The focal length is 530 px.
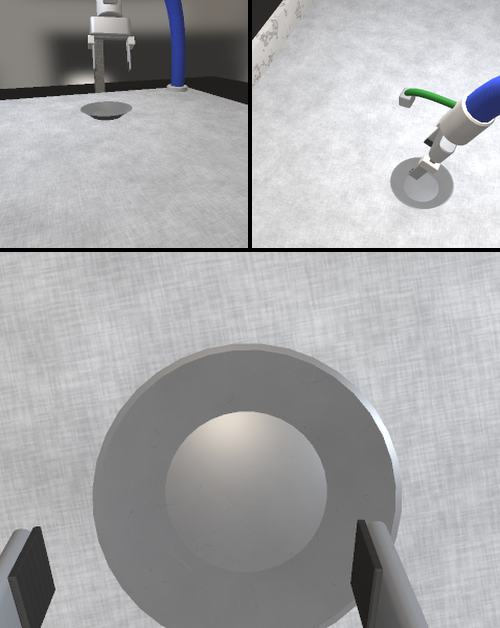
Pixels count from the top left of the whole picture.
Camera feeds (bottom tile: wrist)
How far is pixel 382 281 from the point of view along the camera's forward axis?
0.27 m

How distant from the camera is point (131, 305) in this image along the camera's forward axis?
260 mm

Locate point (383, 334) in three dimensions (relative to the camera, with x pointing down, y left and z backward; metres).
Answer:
(-0.053, -0.067, -0.269)

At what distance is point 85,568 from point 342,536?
0.13 meters

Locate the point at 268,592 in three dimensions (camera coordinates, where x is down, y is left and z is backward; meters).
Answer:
(0.076, -0.009, -0.268)

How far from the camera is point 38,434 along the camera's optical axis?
26.3 centimetres

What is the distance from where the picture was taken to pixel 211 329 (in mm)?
264

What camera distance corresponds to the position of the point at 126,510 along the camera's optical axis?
0.836 feet

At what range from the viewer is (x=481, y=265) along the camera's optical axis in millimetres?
268

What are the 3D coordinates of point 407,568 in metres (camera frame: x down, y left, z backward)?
(0.066, -0.082, -0.280)

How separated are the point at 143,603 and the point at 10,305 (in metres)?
0.16

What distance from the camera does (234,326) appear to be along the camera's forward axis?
10.40 inches

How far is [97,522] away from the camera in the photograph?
0.812 feet

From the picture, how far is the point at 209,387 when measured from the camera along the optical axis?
254 mm

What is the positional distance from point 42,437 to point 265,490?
11.6cm

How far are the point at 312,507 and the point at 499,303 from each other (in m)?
0.14
